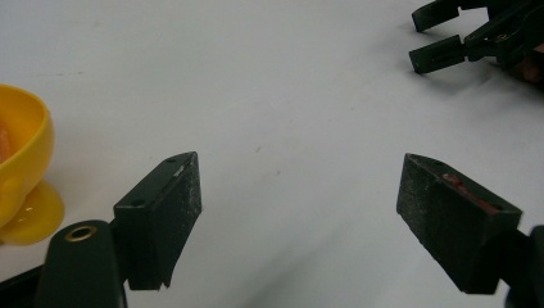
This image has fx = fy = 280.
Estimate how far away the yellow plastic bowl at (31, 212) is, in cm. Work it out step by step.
Physical size ≈ 7.3 cm
Edge pixels: (32, 94), (32, 243)
Apparent size = 243 − 94 = 149 px
Depth = focal length × physical size ÷ apparent size = 280 × 7.3 ÷ 149 = 13.7 cm
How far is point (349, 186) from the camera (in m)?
0.178
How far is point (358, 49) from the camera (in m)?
0.273
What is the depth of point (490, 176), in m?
0.196
